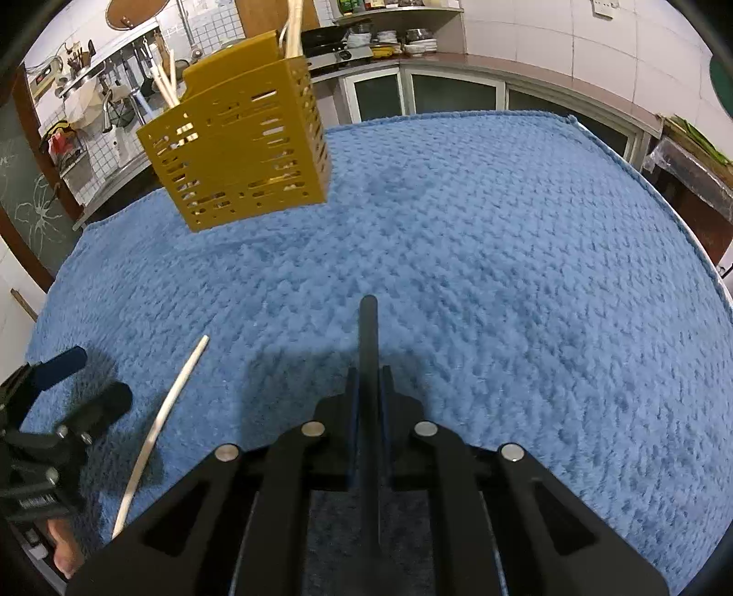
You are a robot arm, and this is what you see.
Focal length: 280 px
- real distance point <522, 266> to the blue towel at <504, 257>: 13 mm.
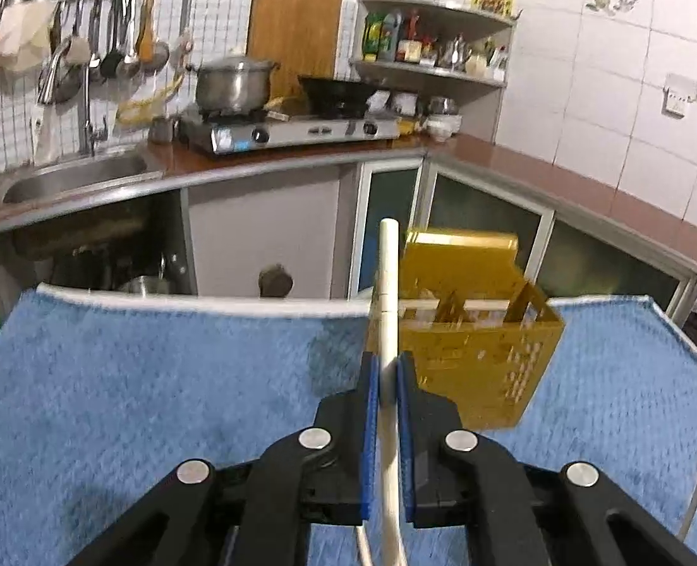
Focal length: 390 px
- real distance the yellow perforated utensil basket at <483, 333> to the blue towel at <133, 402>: 324 mm.
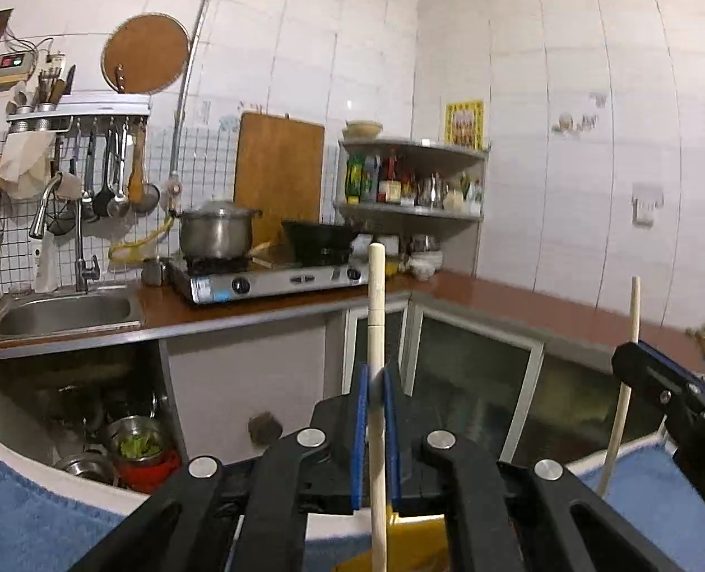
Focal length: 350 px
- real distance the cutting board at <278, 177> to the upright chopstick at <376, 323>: 1454 mm.
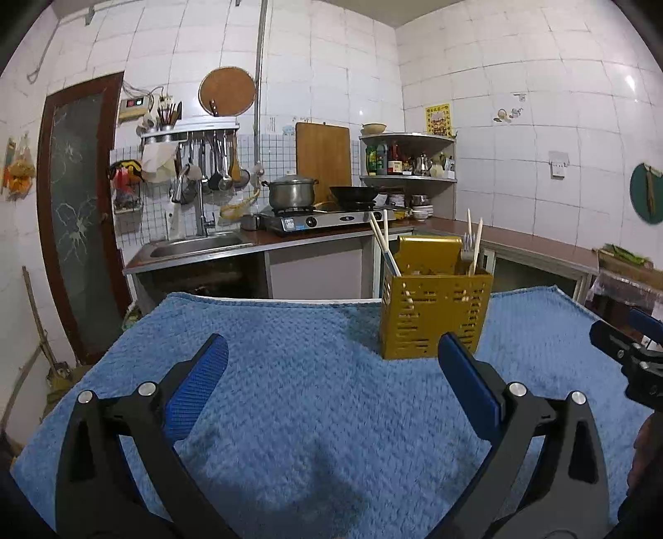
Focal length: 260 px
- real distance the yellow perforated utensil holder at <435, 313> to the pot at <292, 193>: 1076 mm.
